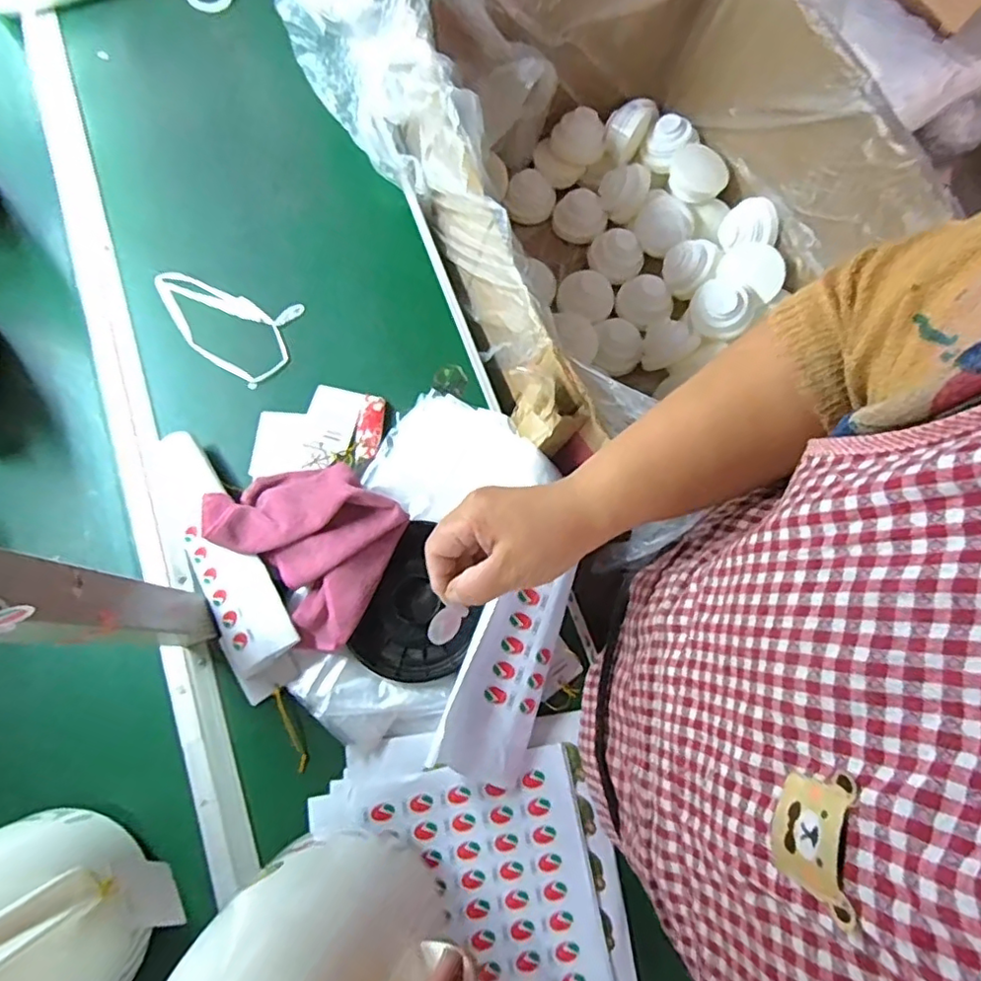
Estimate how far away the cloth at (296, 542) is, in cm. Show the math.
Opposite edges: (204, 493), (342, 648)
Real size ≈ 18.8 cm
Size in pixels = √((342 − 204)² + (648 − 493)²) = 208 px
Focal length ≈ 590 px
Distance from the camera = focal length × real size / size in pixels = 590 × 18.8 / 208 = 53.3 cm
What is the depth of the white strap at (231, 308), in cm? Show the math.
Opposite edges: (153, 279), (302, 316)
Real size ≈ 16.1 cm
Size in pixels = √((302 − 153)² + (316 − 279)²) = 154 px
Distance from the camera = focal length × real size / size in pixels = 590 × 16.1 / 154 = 61.7 cm
